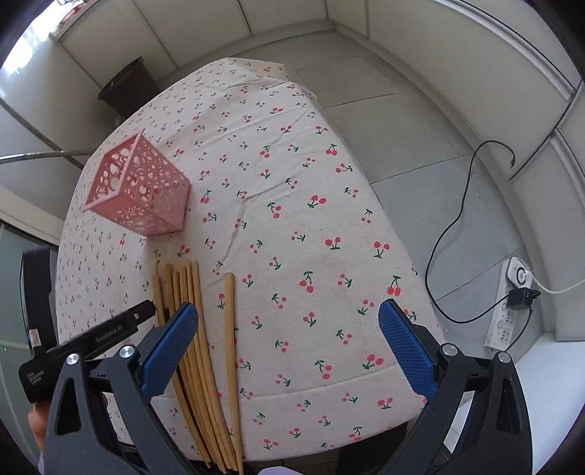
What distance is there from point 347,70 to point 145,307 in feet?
2.997

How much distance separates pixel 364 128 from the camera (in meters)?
0.542

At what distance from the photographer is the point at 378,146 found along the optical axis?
51.6cm

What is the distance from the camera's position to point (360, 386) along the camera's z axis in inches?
6.14

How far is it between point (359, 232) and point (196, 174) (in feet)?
0.680

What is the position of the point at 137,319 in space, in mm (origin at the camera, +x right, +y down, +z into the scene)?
(-148, 77, 175)

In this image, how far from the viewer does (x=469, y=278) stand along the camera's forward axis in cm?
37.6

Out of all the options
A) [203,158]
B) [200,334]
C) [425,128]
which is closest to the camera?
[200,334]

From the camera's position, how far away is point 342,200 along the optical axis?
0.209 metres

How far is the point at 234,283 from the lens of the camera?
208 mm

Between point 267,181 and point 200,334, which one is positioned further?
point 267,181

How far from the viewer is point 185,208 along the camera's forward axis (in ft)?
0.806

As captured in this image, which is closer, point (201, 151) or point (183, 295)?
point (183, 295)

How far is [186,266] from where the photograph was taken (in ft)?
0.737

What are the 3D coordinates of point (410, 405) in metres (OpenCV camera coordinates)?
(0.108, 0.146, 0.138)

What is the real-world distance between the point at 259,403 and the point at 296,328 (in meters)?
0.083

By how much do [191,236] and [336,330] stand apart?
0.177m
